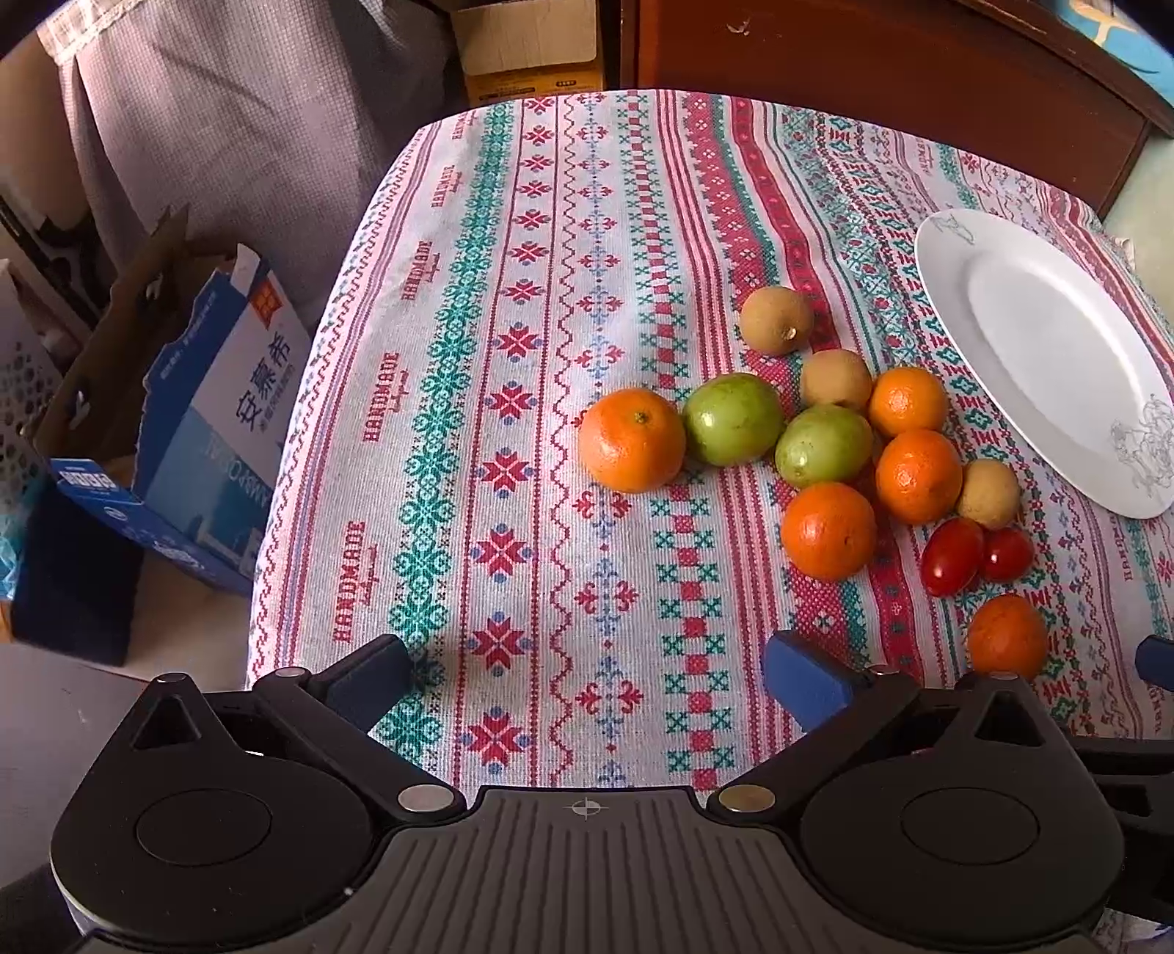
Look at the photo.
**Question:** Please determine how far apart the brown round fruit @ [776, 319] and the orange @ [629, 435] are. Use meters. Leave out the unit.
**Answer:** 0.081

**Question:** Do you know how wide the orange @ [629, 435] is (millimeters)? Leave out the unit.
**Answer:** 33

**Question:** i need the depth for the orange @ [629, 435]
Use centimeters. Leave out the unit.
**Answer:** 16.0

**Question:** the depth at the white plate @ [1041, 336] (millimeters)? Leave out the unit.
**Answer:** 211

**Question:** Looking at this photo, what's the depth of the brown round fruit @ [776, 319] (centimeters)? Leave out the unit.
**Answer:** 18.8

